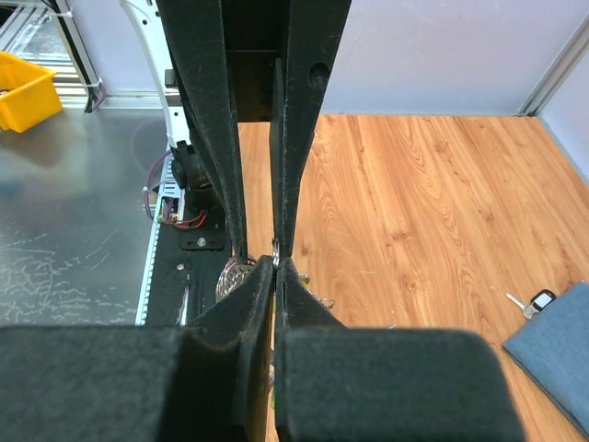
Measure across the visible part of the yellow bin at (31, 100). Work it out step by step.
Real span ≈ 12.2 cm
Edges: (31, 63), (31, 126)
Apparent span = 126 - 63 = 63 px
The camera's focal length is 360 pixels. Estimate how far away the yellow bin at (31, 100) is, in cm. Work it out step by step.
Distance from the camera = focal length · real span / apparent span = 360 · 12.2 / 63 = 69.7 cm
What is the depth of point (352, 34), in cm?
71.6
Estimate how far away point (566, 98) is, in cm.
79.6
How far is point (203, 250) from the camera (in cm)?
56.4
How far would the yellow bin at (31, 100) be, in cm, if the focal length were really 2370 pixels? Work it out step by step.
Distance from the camera = focal length · real span / apparent span = 2370 · 12.2 / 63 = 459.0 cm
